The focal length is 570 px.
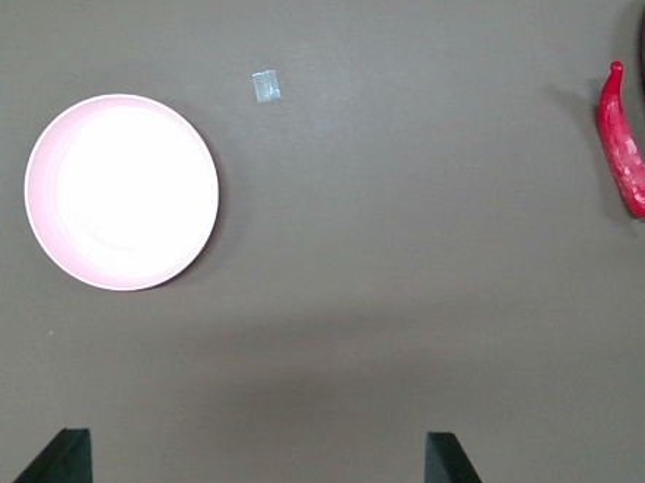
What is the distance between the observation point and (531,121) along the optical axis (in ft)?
1.918

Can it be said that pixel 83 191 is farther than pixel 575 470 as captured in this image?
No

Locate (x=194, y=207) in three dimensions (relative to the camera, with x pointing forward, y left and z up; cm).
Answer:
(57.5, 13.1, 3.5)

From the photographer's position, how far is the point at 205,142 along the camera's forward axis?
0.578 m

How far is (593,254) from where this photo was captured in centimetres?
59.8

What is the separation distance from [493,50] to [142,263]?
42.1cm

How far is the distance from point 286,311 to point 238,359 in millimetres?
73

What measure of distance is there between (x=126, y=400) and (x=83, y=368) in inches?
2.24

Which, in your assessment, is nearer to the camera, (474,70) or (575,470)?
(474,70)

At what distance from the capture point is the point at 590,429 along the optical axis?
614 mm

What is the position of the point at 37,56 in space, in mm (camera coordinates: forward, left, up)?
(565, 296, 192)

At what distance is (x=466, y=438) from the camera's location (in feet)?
2.008

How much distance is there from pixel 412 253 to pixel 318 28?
0.249 meters

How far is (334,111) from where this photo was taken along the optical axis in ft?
1.897

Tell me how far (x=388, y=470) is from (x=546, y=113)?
410 millimetres

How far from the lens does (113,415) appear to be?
602 mm

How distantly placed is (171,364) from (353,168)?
28.3 centimetres

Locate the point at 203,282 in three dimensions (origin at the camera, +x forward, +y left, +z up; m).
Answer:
(0.591, 0.125, -0.043)

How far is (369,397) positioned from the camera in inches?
23.86

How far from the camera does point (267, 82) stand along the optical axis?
574mm
